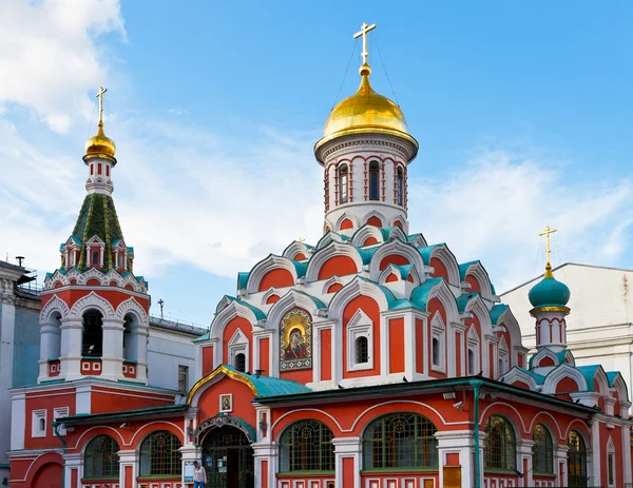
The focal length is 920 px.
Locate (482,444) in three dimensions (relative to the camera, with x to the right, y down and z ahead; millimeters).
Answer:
(2903, 3503, 16062)

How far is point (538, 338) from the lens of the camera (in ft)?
78.8

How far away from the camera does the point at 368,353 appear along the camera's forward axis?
1956cm

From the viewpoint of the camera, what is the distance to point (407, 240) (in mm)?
22828

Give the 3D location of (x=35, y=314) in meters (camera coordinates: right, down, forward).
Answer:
(-8.18, 2.06, 26.75)

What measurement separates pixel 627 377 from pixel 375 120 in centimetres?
1348

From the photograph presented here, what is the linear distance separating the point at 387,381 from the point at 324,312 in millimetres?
2220

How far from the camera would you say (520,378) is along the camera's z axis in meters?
22.4

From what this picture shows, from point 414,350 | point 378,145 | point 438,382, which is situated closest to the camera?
point 438,382

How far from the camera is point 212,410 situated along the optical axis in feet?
61.5

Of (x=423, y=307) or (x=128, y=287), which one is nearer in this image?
(x=423, y=307)

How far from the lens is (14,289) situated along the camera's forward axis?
26.0 meters

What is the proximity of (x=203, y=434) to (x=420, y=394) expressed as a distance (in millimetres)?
5000

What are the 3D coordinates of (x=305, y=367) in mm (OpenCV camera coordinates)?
(-246, 2740, 20406)

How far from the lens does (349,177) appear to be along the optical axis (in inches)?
925

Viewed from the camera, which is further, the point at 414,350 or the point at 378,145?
the point at 378,145

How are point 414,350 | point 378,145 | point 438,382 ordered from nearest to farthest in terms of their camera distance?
1. point 438,382
2. point 414,350
3. point 378,145

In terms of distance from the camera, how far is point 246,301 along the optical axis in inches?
883

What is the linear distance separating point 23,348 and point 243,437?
10.2m

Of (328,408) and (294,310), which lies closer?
(328,408)

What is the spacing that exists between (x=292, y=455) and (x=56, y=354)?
812cm

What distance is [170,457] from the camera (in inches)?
766

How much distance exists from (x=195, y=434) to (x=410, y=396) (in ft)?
16.1
